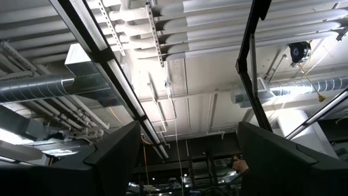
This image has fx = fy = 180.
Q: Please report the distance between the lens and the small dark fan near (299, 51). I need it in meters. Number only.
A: 2.235
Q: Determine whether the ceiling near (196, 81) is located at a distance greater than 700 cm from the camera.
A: no
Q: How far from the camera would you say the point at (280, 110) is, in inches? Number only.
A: 141.2
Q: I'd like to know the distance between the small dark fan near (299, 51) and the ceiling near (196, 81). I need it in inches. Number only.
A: 57.4
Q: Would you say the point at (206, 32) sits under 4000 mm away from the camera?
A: yes
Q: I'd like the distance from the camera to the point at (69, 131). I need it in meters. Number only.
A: 3.833
